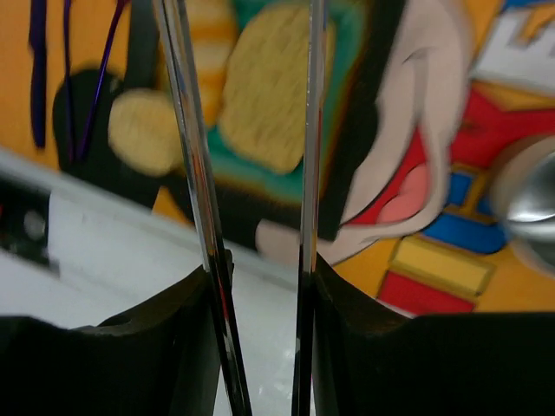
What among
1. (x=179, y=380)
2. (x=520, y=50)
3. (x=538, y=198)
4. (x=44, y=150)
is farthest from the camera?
(x=44, y=150)

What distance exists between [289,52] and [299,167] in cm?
8.4

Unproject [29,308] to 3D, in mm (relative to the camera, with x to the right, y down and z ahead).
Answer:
(-333, 131, 452)

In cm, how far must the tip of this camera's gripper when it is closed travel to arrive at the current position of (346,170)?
14.3

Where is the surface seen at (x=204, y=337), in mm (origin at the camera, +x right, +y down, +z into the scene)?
(-21, 35, 94)

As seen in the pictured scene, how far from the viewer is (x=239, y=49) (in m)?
0.24

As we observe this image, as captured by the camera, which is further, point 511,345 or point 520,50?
point 520,50

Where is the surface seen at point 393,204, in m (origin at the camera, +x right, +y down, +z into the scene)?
(0.090, -0.005, 0.272)

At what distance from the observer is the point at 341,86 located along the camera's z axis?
252 mm

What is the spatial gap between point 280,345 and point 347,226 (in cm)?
14.9

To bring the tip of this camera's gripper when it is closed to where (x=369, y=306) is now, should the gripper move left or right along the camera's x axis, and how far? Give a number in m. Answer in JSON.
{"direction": "right", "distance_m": 0.027}

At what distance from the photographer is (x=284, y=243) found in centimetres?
30.8

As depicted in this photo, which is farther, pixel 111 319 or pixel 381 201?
pixel 381 201

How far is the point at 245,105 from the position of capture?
25.5 cm

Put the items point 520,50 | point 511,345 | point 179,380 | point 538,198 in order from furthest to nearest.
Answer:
1. point 520,50
2. point 538,198
3. point 179,380
4. point 511,345

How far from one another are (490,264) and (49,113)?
0.43m

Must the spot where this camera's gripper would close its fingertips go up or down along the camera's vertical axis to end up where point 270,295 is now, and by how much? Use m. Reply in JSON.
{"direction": "down", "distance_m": 0.064}

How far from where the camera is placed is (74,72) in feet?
1.07

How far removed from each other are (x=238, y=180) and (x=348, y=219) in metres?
0.10

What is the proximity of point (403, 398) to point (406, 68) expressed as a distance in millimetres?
248

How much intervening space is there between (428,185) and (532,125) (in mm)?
77

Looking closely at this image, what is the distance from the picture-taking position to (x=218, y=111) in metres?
0.26

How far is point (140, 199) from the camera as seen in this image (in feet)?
1.14

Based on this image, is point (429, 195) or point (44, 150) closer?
point (429, 195)

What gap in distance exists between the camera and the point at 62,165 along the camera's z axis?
0.36 m

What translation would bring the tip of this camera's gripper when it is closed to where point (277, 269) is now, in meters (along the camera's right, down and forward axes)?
(0.003, 0.037, 0.175)

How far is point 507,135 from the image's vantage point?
0.24m
